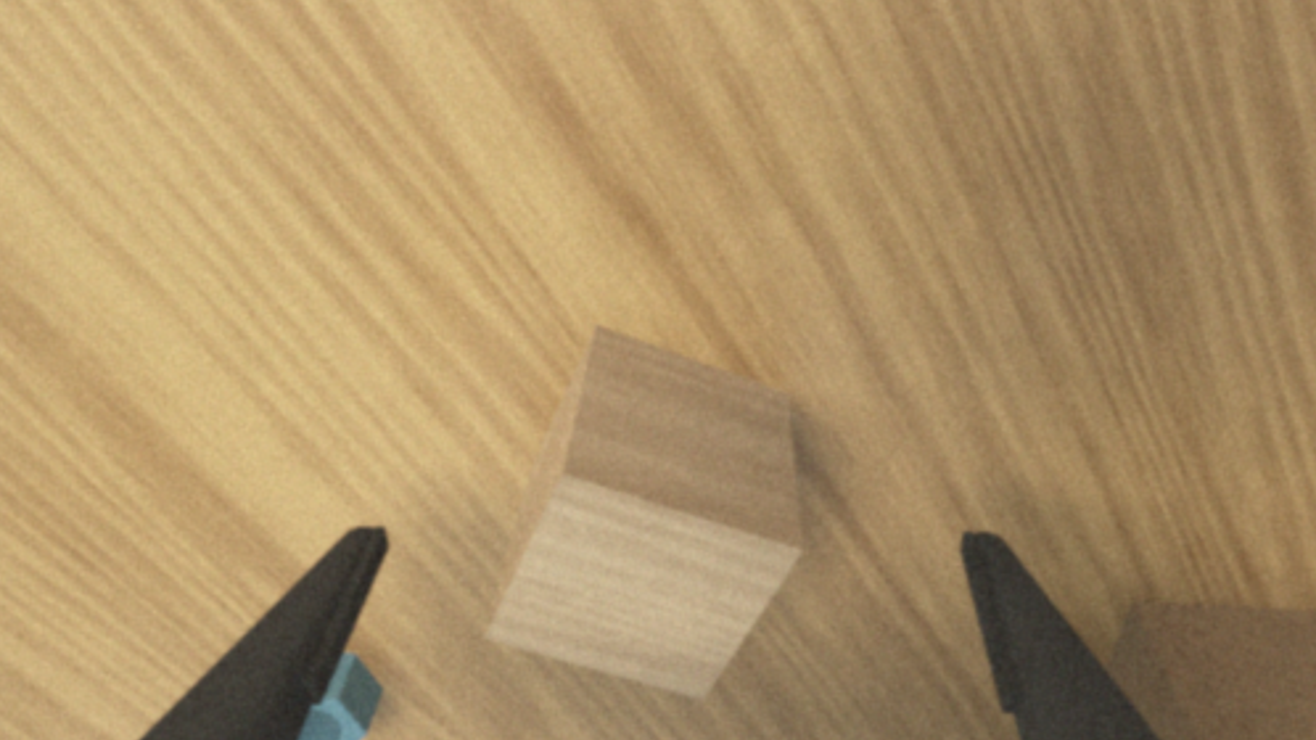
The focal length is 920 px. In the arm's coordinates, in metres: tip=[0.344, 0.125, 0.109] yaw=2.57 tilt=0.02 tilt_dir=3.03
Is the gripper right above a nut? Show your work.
Nut: at (352, 712)
Spot straight below the gripper: (680, 430)
Gap right in the image ≈ -0.064 m
Gap up in the image ≈ -0.061 m
Image right, in the arm's axes = (cos(yaw), sin(yaw)) = (cos(2.57), sin(2.57)) = (-0.841, 0.541)
Image up, in the arm's axes = (-sin(yaw), cos(yaw)) = (-0.541, -0.841)
Move = gap right · image right + gap up · image up = -0.064 · (-0.841, 0.541) + (-0.061) · (-0.541, -0.841) = (0.087, 0.017) m
Goal = tip + move = (0.344, 0.125) + (0.087, 0.017) = (0.431, 0.142) m
Length of the move = √(0.087² + 0.017²) = 0.089 m
Lined up (within 0.02 m)? 0.089 ≥ 0.02, so no
